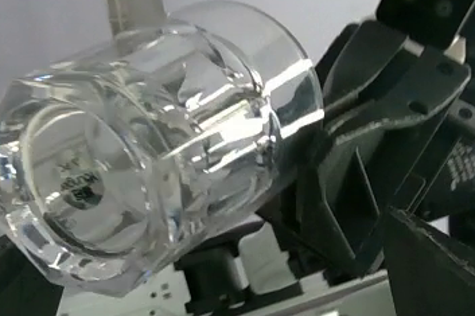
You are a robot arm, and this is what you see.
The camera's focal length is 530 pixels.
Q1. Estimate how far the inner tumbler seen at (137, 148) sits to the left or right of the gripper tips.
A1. left: 1.4 cm

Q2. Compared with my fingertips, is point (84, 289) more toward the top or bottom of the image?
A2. bottom

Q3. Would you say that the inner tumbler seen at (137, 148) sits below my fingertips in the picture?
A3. no

